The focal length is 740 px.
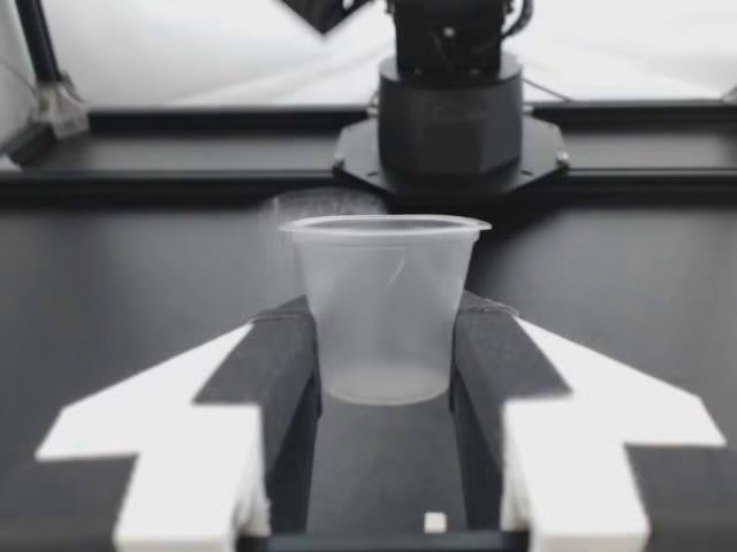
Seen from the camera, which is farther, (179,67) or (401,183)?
(179,67)

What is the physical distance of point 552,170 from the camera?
594mm

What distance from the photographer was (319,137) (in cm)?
74.1

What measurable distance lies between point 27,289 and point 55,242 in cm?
6.9

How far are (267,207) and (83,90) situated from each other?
40.2 centimetres

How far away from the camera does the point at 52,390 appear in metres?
0.426

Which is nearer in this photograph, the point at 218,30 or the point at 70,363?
the point at 70,363

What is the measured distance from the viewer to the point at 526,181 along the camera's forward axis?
0.583 meters

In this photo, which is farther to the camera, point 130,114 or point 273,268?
point 130,114

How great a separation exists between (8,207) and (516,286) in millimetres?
446

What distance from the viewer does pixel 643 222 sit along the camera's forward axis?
0.557 metres

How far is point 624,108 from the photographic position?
733 mm

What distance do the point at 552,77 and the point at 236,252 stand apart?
0.473 meters

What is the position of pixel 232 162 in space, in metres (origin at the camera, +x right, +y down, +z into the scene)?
(-0.151, -0.104, 0.698)

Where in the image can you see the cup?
(386,289)

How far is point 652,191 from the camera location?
59.9 centimetres

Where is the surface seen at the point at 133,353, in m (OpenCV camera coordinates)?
(-0.159, 0.050, 0.451)

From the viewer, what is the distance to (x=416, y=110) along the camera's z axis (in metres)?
0.573
